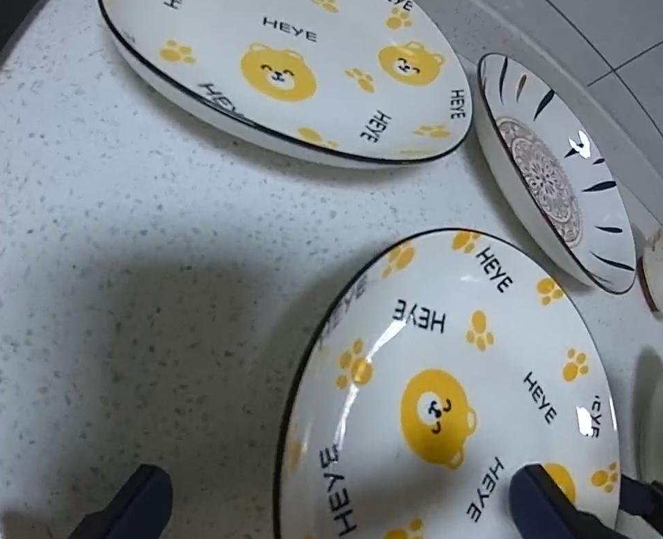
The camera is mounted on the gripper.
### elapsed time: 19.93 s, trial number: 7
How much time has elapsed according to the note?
19.93 s

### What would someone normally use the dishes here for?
Serving or eating food

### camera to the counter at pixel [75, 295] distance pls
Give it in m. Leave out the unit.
0.112

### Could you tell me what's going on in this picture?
Several patterned dishes, two of them decorated with yellow bears and paw prints, sit on a pale speckled countertop with dark gripper tips at the bottom edge.

